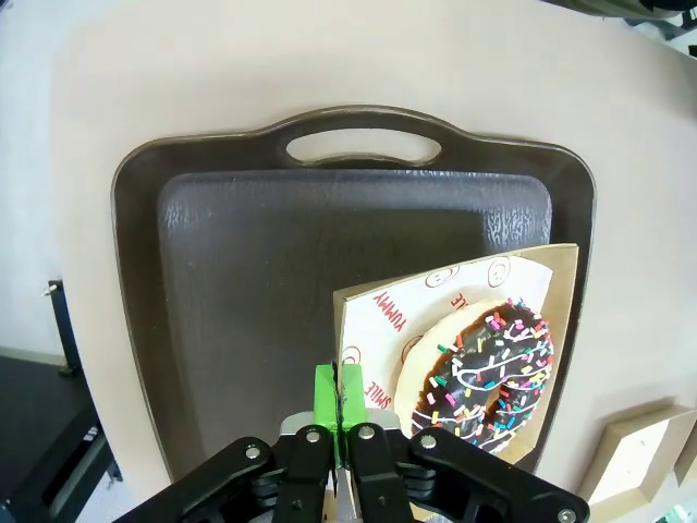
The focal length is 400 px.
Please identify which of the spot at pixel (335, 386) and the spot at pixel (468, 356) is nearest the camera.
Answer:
It's the spot at pixel (335, 386).
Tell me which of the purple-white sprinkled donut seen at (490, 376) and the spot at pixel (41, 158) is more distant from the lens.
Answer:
That's the spot at pixel (41, 158).
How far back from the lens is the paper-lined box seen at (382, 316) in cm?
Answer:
It's 15.4 centimetres away.
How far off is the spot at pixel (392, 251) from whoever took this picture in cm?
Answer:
It's about 23.5 centimetres away.
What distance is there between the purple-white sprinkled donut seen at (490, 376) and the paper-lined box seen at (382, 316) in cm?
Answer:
Best guess: 5.8 centimetres.
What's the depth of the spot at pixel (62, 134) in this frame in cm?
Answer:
I'd estimate 20.5 centimetres.
